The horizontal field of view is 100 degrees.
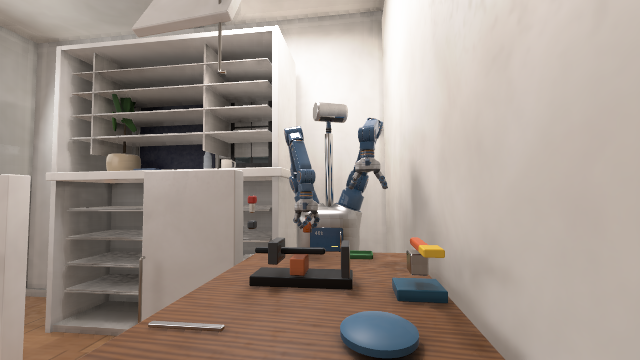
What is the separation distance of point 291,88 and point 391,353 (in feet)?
7.846

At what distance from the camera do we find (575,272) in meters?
0.359

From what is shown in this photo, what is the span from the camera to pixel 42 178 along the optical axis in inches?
123.68

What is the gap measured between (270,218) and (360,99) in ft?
4.801

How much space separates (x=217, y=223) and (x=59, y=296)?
2056 millimetres

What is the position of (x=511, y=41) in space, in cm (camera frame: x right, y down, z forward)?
(35.0, -25.3, 49.5)

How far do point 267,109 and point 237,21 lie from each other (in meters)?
1.335

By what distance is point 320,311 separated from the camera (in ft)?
2.021

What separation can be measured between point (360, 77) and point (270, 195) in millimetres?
1471

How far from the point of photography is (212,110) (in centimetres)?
225.6

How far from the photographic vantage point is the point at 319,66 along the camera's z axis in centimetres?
277.4

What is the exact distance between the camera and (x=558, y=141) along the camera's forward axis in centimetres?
38.5

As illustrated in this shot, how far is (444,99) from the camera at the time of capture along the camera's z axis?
868 mm

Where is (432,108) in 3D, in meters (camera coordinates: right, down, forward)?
(0.417, -0.265, 1.003)

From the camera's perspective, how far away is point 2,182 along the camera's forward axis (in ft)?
5.167

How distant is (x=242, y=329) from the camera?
0.538 meters

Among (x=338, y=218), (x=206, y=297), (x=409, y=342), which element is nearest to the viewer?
(x=409, y=342)

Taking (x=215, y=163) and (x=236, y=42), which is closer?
(x=236, y=42)

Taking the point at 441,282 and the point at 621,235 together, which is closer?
the point at 621,235

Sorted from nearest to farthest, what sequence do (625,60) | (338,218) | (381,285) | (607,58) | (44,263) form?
(625,60), (607,58), (381,285), (338,218), (44,263)

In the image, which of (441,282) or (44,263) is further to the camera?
(44,263)

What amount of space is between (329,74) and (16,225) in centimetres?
259.1

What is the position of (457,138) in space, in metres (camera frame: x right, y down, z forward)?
(0.388, -0.117, 0.763)
